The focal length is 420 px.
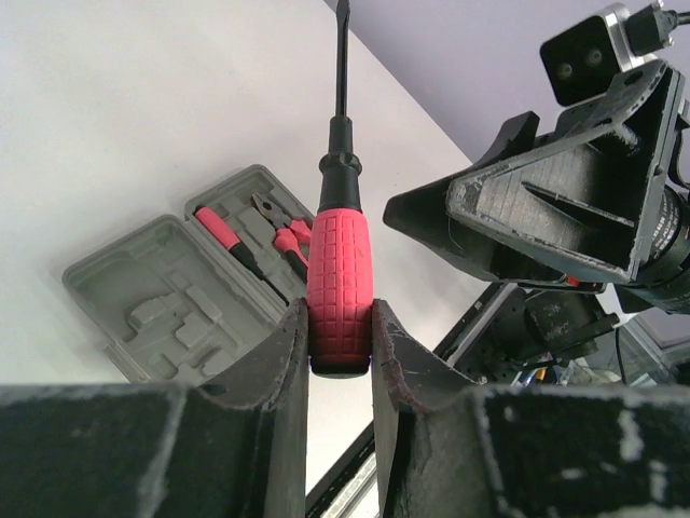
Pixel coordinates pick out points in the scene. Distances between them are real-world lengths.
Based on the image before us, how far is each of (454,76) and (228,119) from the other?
429 millimetres

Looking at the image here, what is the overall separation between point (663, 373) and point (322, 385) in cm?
60.0

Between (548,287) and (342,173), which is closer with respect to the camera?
(342,173)

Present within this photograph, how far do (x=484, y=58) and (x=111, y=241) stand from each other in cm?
63.9

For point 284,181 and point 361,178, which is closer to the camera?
point 284,181

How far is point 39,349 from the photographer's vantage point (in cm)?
34.5

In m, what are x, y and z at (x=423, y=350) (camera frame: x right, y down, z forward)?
(0.018, 0.021, 0.099)

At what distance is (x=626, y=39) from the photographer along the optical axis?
220 millimetres

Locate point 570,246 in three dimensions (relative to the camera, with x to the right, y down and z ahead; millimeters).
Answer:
(92, -5, 172)

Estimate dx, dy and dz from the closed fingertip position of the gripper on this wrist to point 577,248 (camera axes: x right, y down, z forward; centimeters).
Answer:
(9.7, -2.3, 2.3)

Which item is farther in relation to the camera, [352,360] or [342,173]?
[342,173]

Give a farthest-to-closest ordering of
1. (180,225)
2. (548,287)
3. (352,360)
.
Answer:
1. (180,225)
2. (548,287)
3. (352,360)

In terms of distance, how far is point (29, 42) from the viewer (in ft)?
1.56

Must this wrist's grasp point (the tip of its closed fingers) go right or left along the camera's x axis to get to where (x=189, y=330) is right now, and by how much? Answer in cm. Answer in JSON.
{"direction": "left", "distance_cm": 14.4}

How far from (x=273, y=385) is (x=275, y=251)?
0.40 m

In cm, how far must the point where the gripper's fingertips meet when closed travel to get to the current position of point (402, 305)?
39.2

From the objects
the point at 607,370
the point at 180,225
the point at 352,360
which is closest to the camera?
the point at 352,360

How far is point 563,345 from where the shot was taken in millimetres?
457

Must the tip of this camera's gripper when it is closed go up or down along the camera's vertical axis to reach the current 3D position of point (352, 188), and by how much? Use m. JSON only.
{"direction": "up", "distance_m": 0.044}

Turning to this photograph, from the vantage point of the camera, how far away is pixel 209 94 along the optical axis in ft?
1.83

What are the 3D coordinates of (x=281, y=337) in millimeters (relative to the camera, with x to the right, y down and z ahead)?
(-17, 20, 107)

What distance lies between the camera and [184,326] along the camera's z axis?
386mm

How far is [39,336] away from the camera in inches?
13.74

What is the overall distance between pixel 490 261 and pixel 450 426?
0.19 meters

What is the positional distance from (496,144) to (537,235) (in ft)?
0.32

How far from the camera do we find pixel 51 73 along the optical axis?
46.8cm

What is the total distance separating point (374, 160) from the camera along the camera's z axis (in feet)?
2.10
